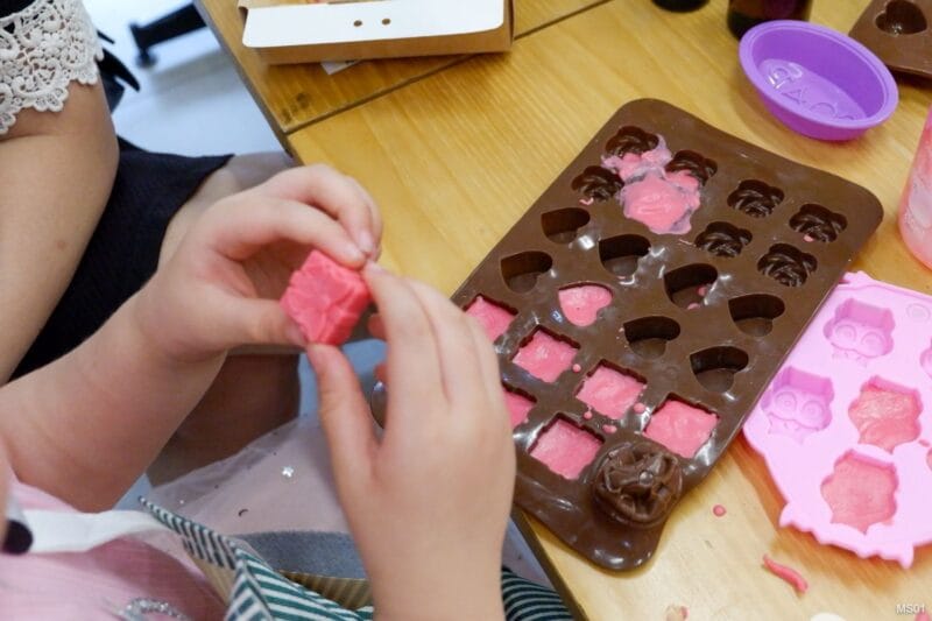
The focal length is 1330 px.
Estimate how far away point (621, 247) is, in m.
0.521
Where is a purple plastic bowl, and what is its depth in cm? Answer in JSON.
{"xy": [817, 79], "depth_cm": 57.5}
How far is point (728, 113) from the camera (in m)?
0.567
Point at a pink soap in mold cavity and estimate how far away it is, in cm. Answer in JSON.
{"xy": [565, 449], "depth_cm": 47.1}
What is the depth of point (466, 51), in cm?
59.9
